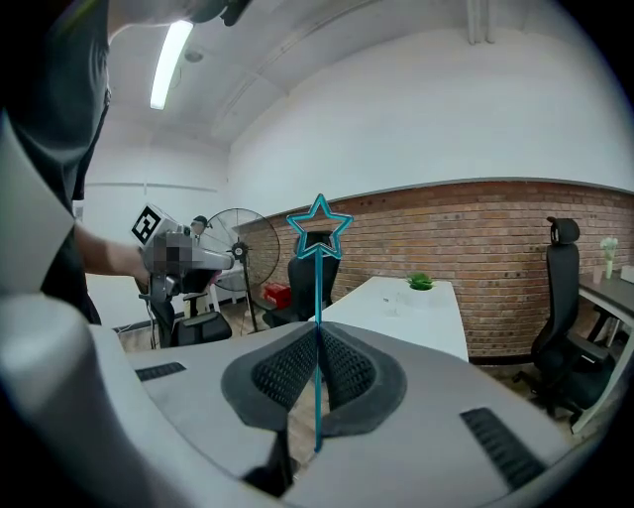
the point at (427, 132) depth (from camera)	74.4 centimetres
sensor-to-point at (227, 299) distance	258.9 centimetres
the point at (454, 275) depth from viewpoint	86.0 centimetres
the point at (368, 263) depth (from camera)	126.4 centimetres
distance camera to the point at (439, 186)	86.0 centimetres
